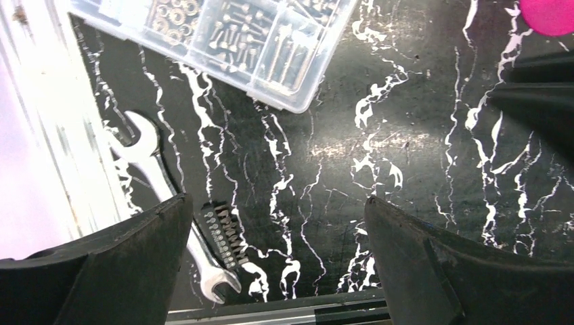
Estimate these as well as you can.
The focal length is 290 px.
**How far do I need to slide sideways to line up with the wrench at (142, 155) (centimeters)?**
13.2 left

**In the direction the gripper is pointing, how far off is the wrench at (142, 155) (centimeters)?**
10.5

